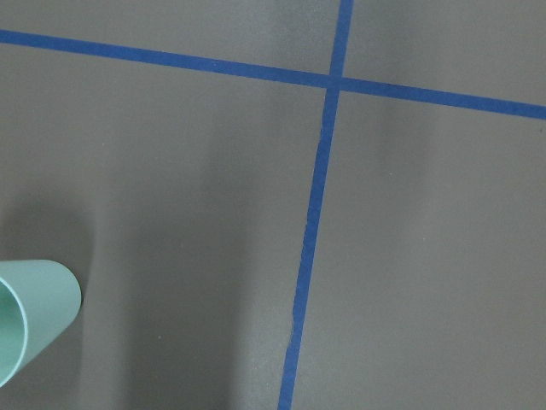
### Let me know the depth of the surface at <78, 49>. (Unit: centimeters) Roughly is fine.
30 cm

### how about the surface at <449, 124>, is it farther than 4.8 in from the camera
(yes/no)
yes

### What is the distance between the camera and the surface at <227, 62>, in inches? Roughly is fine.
12 in

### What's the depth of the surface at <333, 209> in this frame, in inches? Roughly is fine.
12 in

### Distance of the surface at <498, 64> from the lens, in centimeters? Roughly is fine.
30 cm

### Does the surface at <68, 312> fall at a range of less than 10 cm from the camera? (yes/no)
no

